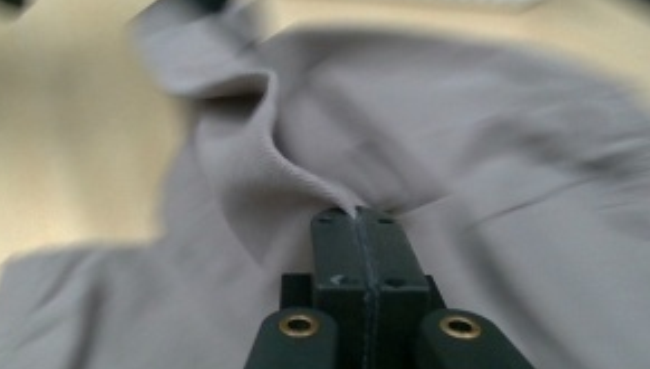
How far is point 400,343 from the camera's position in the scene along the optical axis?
76mm

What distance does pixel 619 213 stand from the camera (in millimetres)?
259

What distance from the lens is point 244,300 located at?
210 millimetres

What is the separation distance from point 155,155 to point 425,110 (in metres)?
0.164

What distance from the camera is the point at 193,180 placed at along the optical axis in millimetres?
265

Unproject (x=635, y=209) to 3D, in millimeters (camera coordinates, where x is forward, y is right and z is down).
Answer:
(263, 164, 13)

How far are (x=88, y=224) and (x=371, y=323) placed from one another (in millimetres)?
214

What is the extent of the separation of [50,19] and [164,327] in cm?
29.4

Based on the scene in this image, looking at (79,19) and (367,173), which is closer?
(367,173)

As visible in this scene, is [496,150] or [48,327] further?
[496,150]

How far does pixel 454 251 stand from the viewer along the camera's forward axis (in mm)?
230

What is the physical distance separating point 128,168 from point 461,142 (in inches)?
7.50

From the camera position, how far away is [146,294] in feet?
0.708

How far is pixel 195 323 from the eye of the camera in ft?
0.670

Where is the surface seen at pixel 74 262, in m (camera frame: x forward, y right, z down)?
(0.225, -0.120, 0.037)

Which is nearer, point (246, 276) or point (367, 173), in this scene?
point (246, 276)

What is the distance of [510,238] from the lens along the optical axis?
23.5 centimetres

